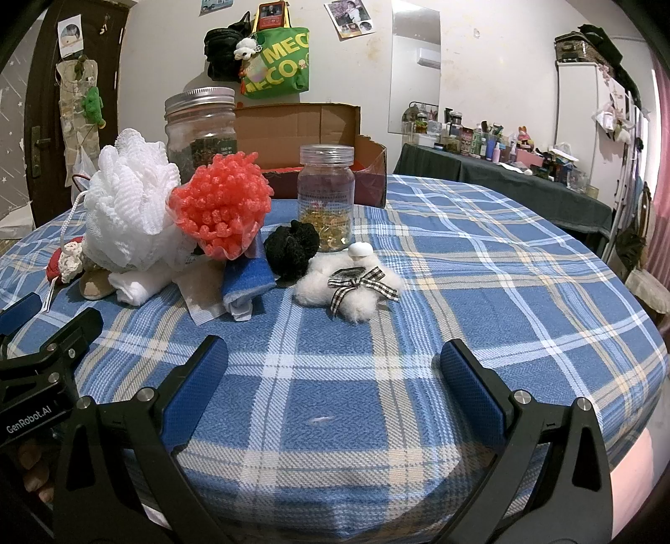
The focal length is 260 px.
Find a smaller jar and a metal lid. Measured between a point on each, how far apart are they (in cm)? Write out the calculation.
Smaller jar: at (326, 182), depth ≈ 17.5 cm
Metal lid: at (205, 95), depth ≈ 13.0 cm
Gap in the image plane ≈ 9.9 cm
Depth gap = 17.5 - 13.0 = 4.5 cm
Total distance = √(gap in the image plane² + depth gap²) = √(9.9² + 4.5²) = 10.9 cm
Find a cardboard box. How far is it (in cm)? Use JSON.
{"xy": [275, 131], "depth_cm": 46.4}
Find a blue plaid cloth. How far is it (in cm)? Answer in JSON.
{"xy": [331, 429], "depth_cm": 7.7}
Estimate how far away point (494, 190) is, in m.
0.76
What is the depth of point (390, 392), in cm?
9.2
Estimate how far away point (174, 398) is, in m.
0.06
